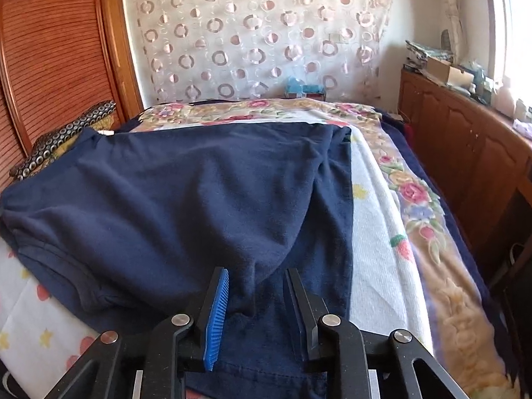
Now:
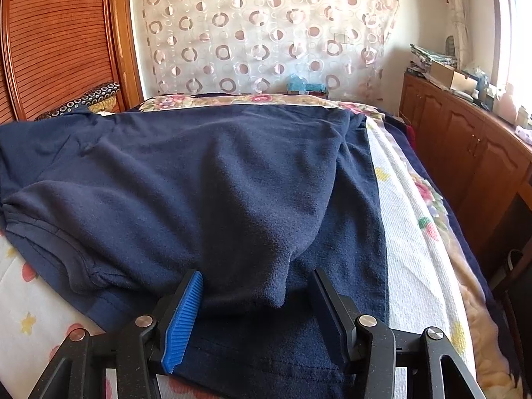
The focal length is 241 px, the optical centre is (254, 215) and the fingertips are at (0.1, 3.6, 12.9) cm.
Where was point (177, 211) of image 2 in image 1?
[168, 239]
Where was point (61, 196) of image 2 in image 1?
[67, 223]
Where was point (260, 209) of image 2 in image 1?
[236, 236]
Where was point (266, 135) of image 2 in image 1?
[249, 160]
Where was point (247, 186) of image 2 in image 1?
[226, 214]
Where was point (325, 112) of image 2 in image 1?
[309, 129]
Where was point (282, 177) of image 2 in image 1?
[259, 204]
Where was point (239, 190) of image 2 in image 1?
[219, 218]
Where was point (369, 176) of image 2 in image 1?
[345, 195]
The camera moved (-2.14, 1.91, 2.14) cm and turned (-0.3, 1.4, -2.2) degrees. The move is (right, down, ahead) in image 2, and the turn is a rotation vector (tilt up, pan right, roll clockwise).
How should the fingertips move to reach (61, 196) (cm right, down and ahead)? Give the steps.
In image 1: (67, 223)
Lens distortion: too large to triangulate
Depth by eye: about 16.7 cm
Right of the camera: about -17.6 cm
Down from the camera: about -1.7 cm
From the fingertips = (right, down, depth) - fingertips = (-17.6, -1.7, 16.7) - (0.1, 3.6, 12.9) = (-17.7, -5.3, 3.8) cm
Between the fingers? no
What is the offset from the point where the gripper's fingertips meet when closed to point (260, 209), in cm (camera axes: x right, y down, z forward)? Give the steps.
In image 1: (236, 236)
Lens distortion: small
Without the rotation = (236, 236) rotated by (0.3, -1.4, 2.2) degrees = (229, 234)
Shift in x = 229 - 260 = -31 px
Pixels from centre = 229 - 254 = -25 px
Depth = (focal length * move right - pixels from centre * move ahead) / shift = (241 * (-2.14) - (-25) * 2.14) / (-31) = (-515.74 - (-53.5)) / (-31) = -462.24 / (-31) = 14.9 cm
Right of the camera = (x - centre x) * depth / focal length = (260 - 254) * 14.9 / 241 = 0.4 cm
Down from the camera = (y - centre y) * depth / focal length = (209 - 215) * 14.9 / 241 = -0.4 cm
From the fingertips = (right, down, depth) - fingertips = (0.4, -0.4, 14.9) - (0.1, 3.6, 12.9) = (0.3, -4.0, 2.0) cm
Between the fingers? no
